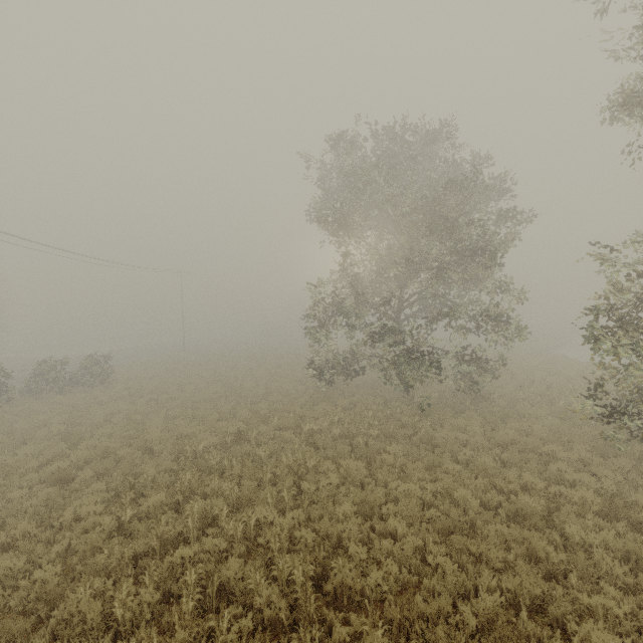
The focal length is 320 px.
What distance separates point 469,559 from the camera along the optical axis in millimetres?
6789

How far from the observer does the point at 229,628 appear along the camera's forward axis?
5344 millimetres

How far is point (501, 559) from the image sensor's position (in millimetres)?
6391

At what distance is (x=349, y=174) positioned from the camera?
15148 mm

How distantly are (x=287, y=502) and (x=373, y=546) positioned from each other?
257 centimetres

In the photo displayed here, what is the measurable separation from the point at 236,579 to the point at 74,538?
4.48m

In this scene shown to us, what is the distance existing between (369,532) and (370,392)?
12.2 m

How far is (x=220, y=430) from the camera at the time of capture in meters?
14.2

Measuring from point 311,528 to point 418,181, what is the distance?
17492mm

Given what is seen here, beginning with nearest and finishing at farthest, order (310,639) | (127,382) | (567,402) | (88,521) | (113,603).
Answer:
(310,639) < (113,603) < (88,521) < (567,402) < (127,382)

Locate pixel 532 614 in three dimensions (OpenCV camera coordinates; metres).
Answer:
(3.63, 5.02, 5.52)

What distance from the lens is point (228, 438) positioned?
12727mm

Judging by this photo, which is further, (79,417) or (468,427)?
(79,417)

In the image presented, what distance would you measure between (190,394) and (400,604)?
18490 millimetres

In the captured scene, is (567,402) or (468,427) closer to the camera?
(468,427)

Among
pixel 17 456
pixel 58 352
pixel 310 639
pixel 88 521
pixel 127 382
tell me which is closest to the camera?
pixel 310 639

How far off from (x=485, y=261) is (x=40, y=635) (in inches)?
599

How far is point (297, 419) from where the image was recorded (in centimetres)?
1447

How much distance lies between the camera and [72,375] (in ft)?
77.9

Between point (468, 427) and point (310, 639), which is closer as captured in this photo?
point (310, 639)

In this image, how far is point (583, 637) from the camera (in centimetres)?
469

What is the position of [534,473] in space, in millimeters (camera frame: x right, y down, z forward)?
(5971, 4257, 8992)
